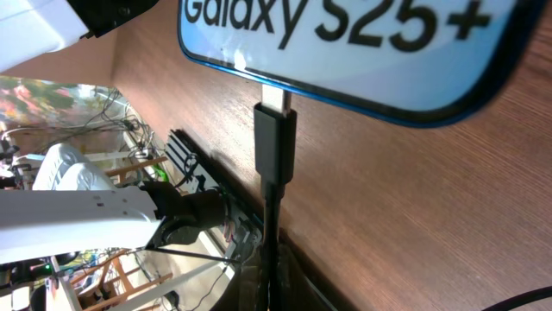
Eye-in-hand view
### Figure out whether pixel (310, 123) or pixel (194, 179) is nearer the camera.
pixel (310, 123)

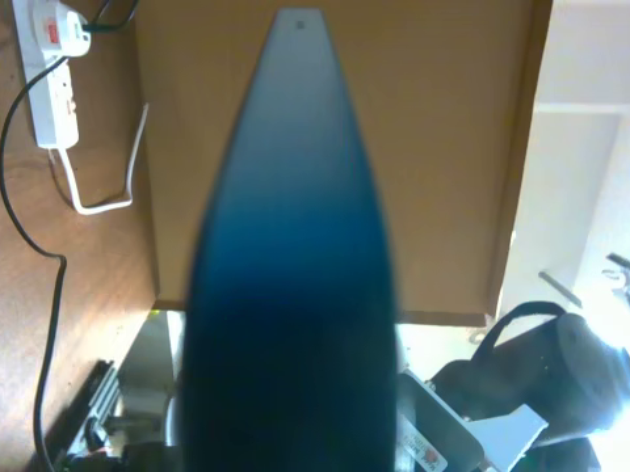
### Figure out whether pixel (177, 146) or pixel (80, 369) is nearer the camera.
pixel (80, 369)

